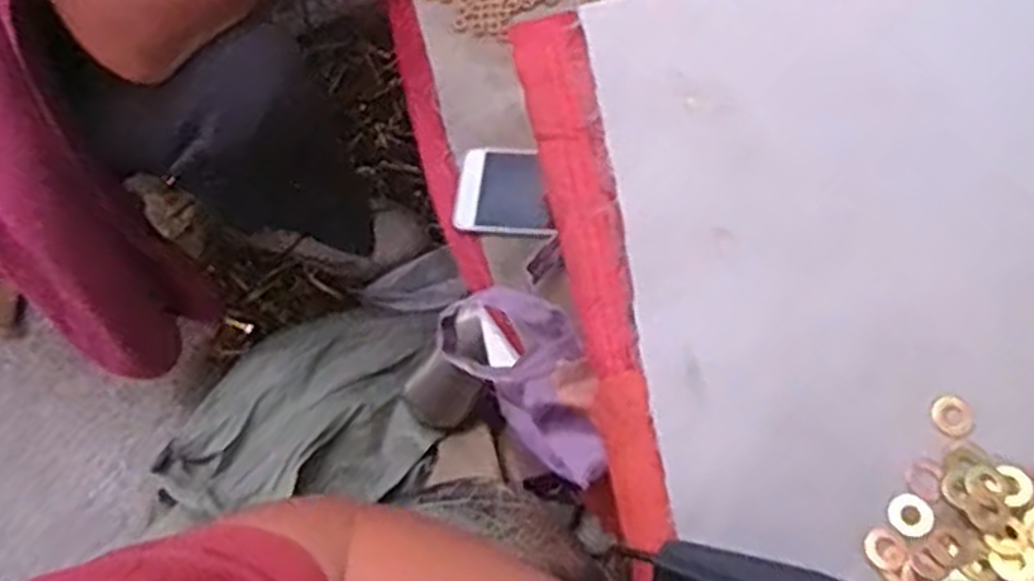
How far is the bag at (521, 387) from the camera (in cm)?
55.1
